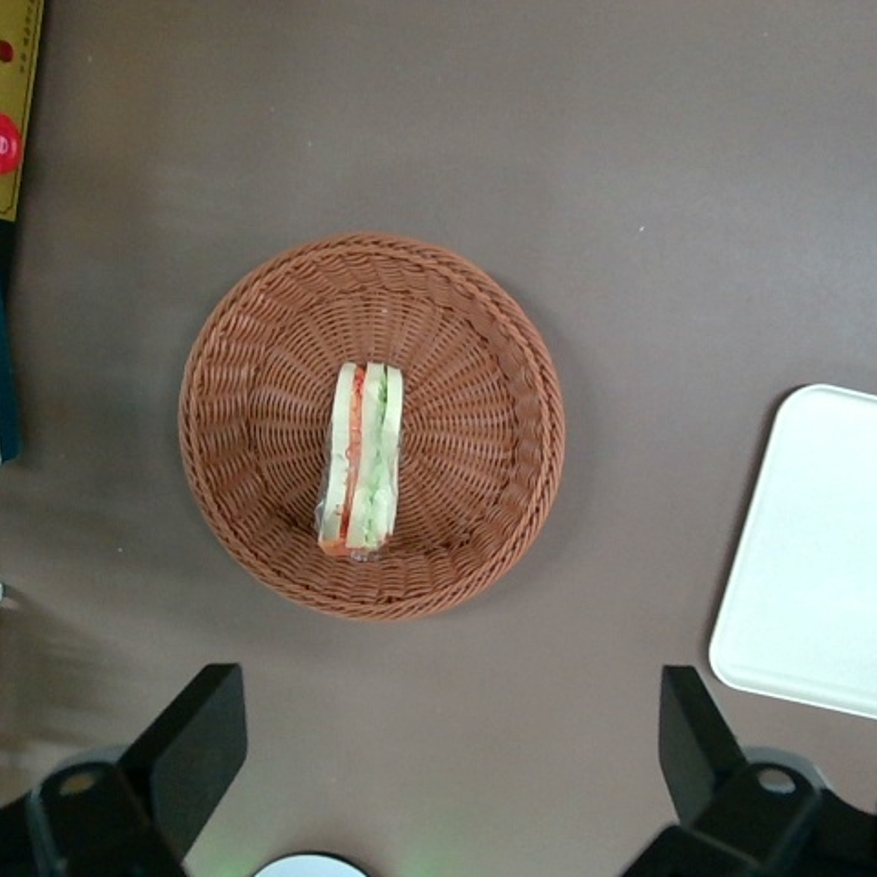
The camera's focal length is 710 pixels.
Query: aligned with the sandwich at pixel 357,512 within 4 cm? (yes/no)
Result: No.
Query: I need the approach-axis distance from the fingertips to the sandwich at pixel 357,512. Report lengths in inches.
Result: 12.6 in.
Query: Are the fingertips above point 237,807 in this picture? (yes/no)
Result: Yes.
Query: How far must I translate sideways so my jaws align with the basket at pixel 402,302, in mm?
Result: 70 mm left.
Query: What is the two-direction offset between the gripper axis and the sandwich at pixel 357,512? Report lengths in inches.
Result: 3.6 in left and 1.8 in down.
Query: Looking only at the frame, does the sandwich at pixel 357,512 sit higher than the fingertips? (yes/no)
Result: Yes.
